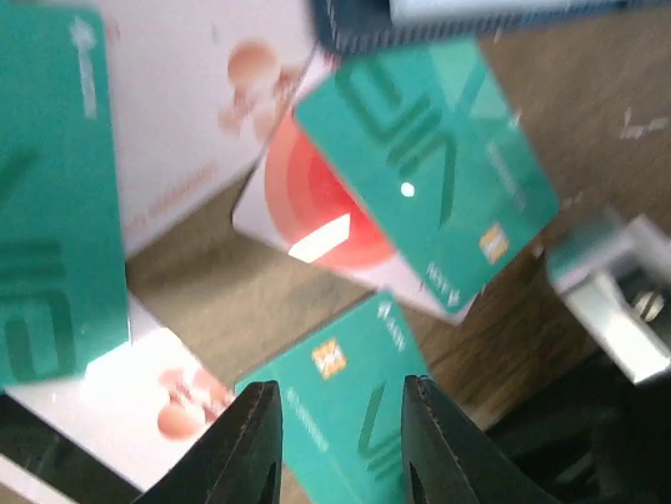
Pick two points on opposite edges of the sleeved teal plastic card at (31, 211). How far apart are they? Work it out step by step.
True span ≈ 8.4 cm
Endpoints: (31, 4), (31, 380)
Apparent span = 380 - 4 = 376 px
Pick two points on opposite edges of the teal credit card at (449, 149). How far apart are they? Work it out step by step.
True span ≈ 5.3 cm
Endpoints: (370, 213), (506, 105)
Apparent span = sqrt((506 - 370)^2 + (213 - 105)^2) = 174 px
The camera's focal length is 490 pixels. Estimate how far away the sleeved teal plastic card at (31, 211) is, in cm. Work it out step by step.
Distance = focal length * true span / apparent span = 490 * 8.4 / 376 = 10.9 cm
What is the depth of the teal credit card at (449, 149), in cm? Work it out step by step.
Distance = focal length * true span / apparent span = 490 * 5.3 / 174 = 14.9 cm
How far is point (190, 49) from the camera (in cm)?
11.1
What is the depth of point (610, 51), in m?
0.158
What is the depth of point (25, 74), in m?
0.100
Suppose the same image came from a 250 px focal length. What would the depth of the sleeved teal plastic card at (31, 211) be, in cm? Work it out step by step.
Distance = focal length * true span / apparent span = 250 * 8.4 / 376 = 5.6 cm
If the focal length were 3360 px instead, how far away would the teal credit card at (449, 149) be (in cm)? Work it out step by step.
Distance = focal length * true span / apparent span = 3360 * 5.3 / 174 = 102.3 cm
